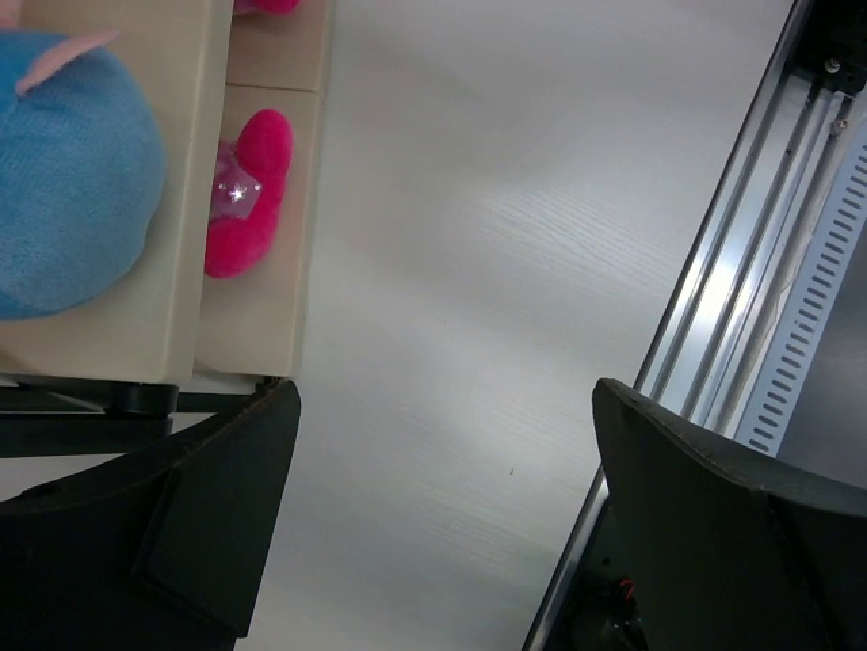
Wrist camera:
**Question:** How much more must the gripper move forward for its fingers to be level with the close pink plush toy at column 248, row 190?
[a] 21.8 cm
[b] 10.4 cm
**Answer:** [a] 21.8 cm

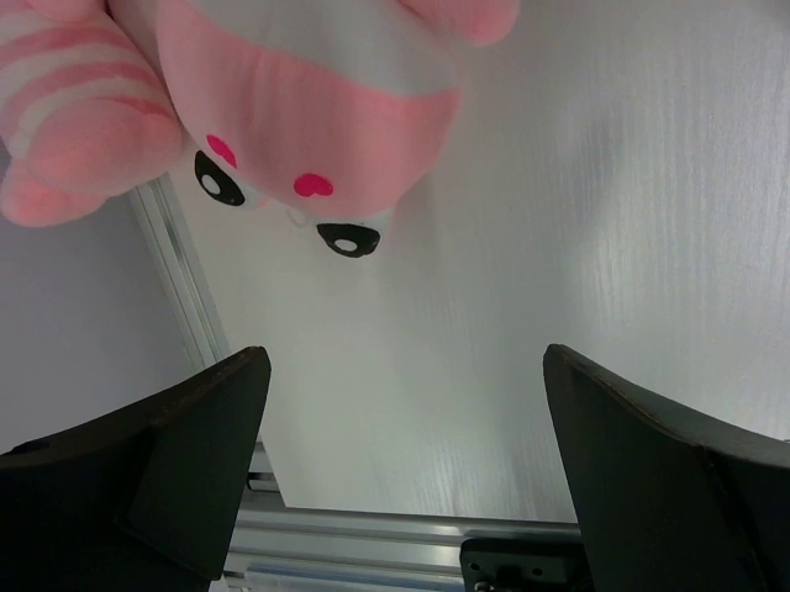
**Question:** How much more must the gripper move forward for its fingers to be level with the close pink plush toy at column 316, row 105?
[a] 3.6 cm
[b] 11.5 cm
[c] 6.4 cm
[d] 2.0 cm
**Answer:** [c] 6.4 cm

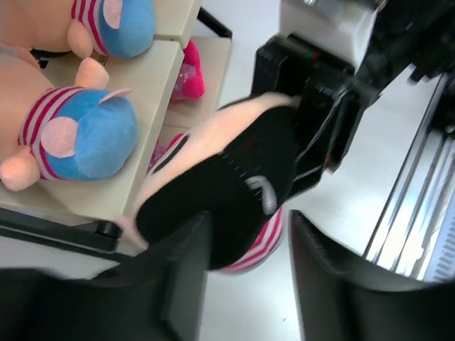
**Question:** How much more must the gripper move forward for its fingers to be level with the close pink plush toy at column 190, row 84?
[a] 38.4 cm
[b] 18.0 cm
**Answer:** [a] 38.4 cm

